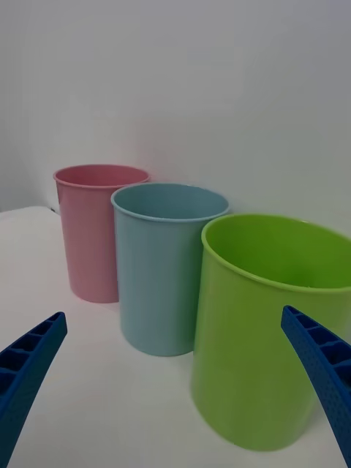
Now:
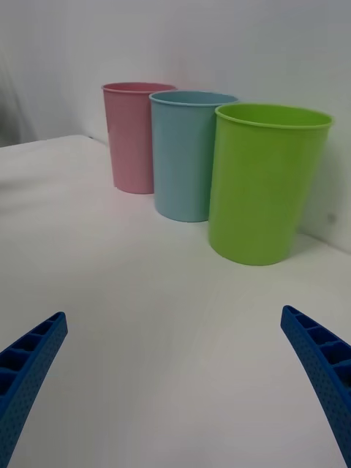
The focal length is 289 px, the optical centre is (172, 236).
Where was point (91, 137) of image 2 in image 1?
[52, 210]
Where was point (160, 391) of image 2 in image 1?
out of view
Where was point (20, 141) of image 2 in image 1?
out of view
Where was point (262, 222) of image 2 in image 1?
[275, 401]
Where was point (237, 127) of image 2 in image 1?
[239, 279]
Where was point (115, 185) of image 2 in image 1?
[71, 289]
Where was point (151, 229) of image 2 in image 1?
[113, 372]
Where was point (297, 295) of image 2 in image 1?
out of view
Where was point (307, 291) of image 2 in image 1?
out of view
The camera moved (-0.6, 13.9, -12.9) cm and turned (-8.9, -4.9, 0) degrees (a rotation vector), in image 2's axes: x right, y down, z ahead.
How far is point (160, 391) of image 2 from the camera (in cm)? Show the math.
Same point in image 1: out of view, so can't triangulate
Depth by eye ≈ 29.5 cm
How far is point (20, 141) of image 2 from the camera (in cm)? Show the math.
Same point in image 1: out of view, so can't triangulate
Depth by eye ≈ 174.6 cm
